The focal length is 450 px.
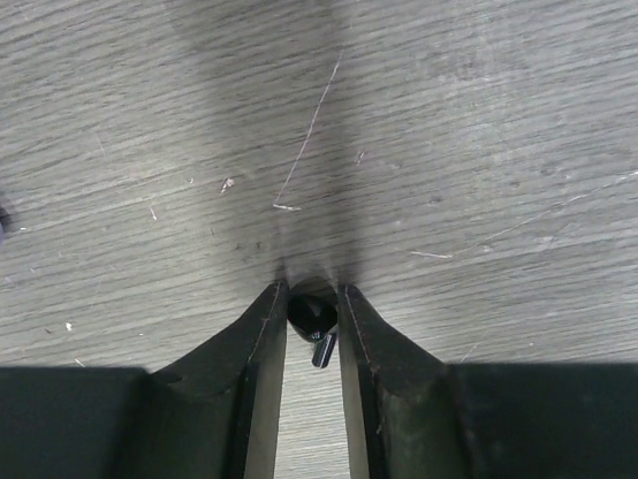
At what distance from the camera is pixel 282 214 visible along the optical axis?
0.134 meters

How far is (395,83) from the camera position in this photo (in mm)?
112

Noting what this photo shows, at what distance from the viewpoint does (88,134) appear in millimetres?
122

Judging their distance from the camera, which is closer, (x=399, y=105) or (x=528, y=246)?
(x=399, y=105)

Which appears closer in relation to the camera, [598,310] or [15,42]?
[15,42]

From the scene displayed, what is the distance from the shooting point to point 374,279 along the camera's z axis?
5.71 inches

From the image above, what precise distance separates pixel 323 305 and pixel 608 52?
0.339 feet

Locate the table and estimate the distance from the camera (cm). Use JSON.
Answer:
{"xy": [509, 108], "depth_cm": 11.4}

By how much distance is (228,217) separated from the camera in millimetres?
134

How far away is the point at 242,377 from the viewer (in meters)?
0.074

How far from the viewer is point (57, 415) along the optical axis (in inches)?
1.25

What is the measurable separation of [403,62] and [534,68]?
3.2 cm

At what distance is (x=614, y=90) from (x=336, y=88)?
69 mm

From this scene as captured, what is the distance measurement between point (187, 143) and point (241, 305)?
0.191ft

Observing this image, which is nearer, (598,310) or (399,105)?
(399,105)

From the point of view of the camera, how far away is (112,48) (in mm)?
110

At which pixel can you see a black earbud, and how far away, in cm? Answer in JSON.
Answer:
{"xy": [309, 314], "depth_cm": 14.8}

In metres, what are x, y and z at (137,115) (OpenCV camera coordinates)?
(-0.048, -0.033, 0.119)

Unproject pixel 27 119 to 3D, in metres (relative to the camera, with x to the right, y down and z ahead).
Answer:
(-0.078, -0.032, 0.120)
